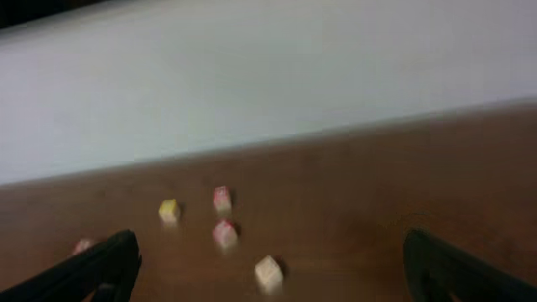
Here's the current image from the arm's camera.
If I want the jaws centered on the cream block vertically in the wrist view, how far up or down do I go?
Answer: down 0.267 metres
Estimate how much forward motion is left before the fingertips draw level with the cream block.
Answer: around 0.223 metres
